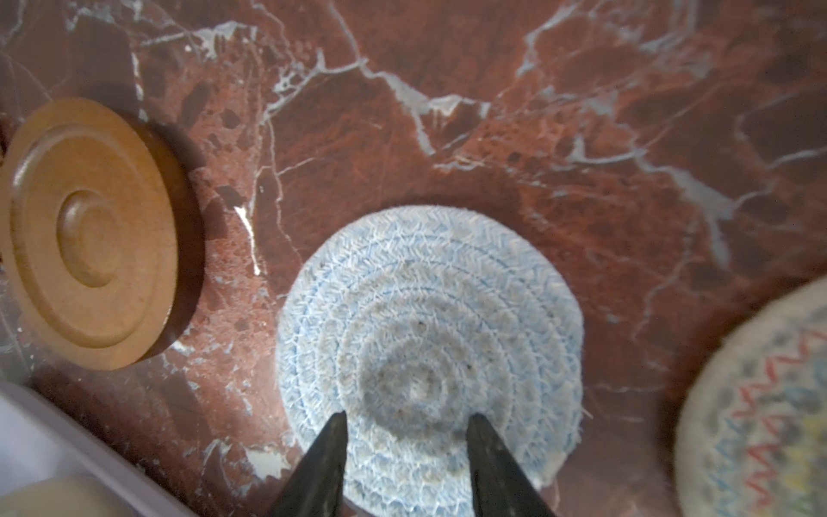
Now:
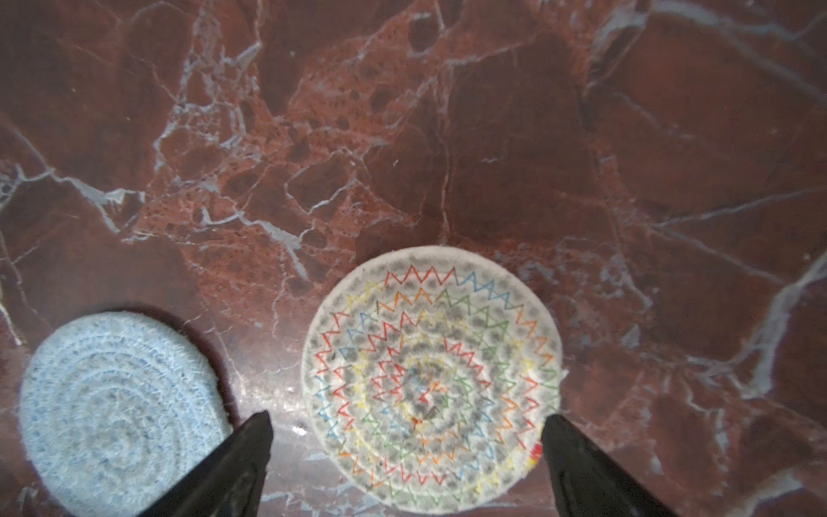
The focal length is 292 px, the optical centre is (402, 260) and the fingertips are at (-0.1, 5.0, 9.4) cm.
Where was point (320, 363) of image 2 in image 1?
[743, 402]
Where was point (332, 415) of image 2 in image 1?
[734, 483]
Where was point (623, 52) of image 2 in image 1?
out of view
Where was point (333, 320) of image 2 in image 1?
[796, 345]
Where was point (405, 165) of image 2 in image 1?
out of view
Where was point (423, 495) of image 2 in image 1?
out of view
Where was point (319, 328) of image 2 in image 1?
[767, 348]
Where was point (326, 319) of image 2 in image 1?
[786, 337]
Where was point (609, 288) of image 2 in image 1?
out of view
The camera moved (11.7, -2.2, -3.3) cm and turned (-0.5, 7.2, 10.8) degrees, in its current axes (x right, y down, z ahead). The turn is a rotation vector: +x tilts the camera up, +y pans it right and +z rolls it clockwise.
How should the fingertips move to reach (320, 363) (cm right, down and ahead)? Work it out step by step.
Match in image 1: (743, 402)
Lens distortion: small
Corrected for the turn = (743, 402) rotated by (0.5, -7.2, -10.8) degrees = (683, 327)
Disparity in x = 683 − 320 = 363 px
Pixels from centre = 683 − 402 = 281 px
Depth = (focal length × move right − pixels from centre × move ahead) ÷ disparity = (292 × 11.7 − 281 × (-3.3)) ÷ 363 = (3416.4 − (-927.3)) ÷ 363 = 4343.7 ÷ 363 = 12.0 cm
Right of the camera ≈ -3.4 cm
Down from the camera ≈ 4.0 cm
From the fingertips = (right, down, depth) − fingertips = (-3.4, 4.0, 12.0) − (-0.1, 5.0, 9.4) = (-3.3, -1.0, 2.6) cm
Between the fingers? no
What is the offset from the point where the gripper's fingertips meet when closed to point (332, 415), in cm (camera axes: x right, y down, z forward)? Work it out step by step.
Match in image 1: (734, 483)
Lens distortion: small
Corrected for the turn = (734, 483) rotated by (0.5, -7.2, -10.8) degrees = (688, 397)
Disparity in x = 688 − 332 = 356 px
Pixels from centre = 688 − 402 = 286 px
Depth = (focal length × move right − pixels from centre × move ahead) ÷ disparity = (292 × 11.7 − 286 × (-3.3)) ÷ 356 = (3416.4 − (-943.8)) ÷ 356 = 4360.2 ÷ 356 = 12.2 cm
Right of the camera ≈ -2.9 cm
Down from the camera ≈ 6.1 cm
From the fingertips = (right, down, depth) − fingertips = (-2.9, 6.1, 12.2) − (-0.1, 5.0, 9.4) = (-2.8, 1.1, 2.8) cm
Between the fingers? no
